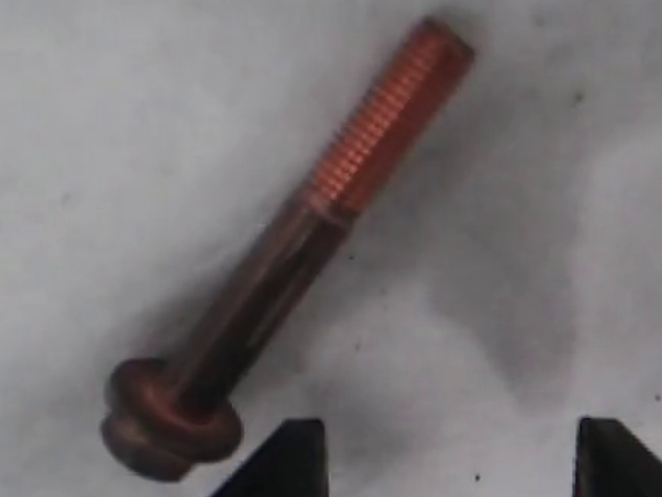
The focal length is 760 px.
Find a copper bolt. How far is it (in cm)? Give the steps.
Position in the image: (172, 421)
Edge pixels: (125, 465), (444, 103)
Size in pixels = sqrt((444 - 125)^2 + (465 - 103)^2) = 482 px
Physical size ≈ 7.1 cm
Distance from the camera = focal length * physical size / size in pixels = 760 * 7.1 / 482 = 11.2 cm
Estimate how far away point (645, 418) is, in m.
0.152
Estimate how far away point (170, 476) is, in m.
0.116
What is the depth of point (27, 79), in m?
0.101
